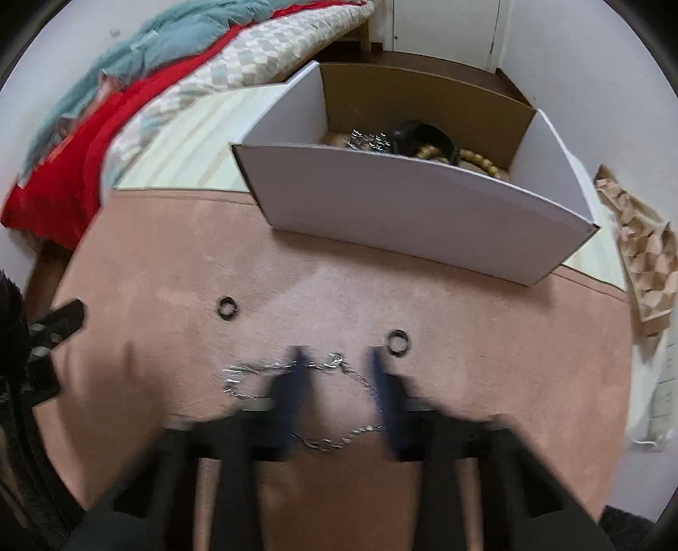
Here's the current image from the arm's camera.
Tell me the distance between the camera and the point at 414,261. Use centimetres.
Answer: 15.2 cm
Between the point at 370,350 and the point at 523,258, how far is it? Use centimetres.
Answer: 10.0 cm
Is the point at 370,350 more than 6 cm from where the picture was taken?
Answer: yes
